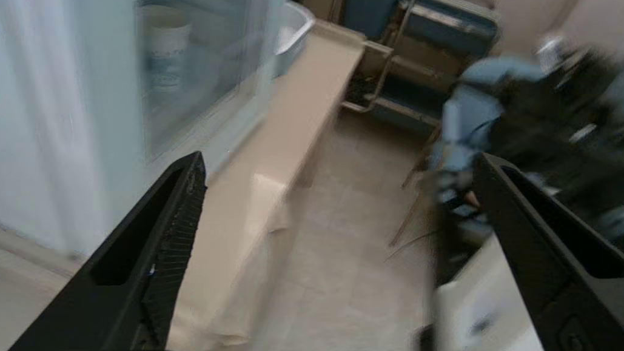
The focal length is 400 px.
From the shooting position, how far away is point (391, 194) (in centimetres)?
226.9

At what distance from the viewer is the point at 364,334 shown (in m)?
1.591

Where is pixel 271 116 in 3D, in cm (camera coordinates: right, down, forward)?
(-7.4, -10.6, 71.1)

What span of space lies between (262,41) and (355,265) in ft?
4.633

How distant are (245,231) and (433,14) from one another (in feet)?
6.302

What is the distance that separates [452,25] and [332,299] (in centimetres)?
150.4

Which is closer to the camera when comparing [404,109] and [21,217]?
[21,217]

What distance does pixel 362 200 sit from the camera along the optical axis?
85.06 inches

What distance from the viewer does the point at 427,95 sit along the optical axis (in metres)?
2.610

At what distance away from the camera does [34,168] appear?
347 mm

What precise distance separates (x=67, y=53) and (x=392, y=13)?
6.654ft

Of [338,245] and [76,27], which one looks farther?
[338,245]

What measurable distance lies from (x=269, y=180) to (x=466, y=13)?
188.7 cm

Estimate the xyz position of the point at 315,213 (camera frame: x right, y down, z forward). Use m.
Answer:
(0.010, 0.191, 1.971)

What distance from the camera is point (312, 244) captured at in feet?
6.024

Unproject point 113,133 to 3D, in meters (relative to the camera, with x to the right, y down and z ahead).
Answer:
(-0.162, -0.034, 0.318)

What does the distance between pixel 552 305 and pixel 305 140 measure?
1.974 feet

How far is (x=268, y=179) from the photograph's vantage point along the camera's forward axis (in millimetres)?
587

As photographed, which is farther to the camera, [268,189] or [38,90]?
[268,189]

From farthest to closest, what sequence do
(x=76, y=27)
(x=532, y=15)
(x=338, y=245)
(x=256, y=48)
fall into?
(x=532, y=15), (x=338, y=245), (x=256, y=48), (x=76, y=27)

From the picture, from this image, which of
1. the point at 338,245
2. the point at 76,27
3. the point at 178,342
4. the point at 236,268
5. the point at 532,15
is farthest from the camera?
the point at 532,15

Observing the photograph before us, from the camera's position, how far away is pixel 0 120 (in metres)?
0.335

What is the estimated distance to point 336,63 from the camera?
3.083 ft
